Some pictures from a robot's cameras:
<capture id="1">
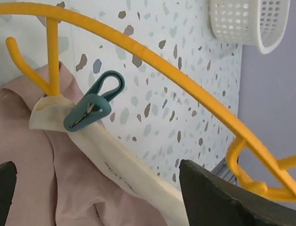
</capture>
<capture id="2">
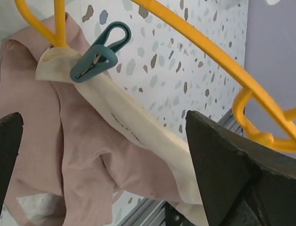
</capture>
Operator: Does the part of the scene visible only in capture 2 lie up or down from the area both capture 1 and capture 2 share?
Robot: down
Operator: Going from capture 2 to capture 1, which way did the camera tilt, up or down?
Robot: up
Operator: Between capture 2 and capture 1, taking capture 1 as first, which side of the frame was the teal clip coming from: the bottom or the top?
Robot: the bottom
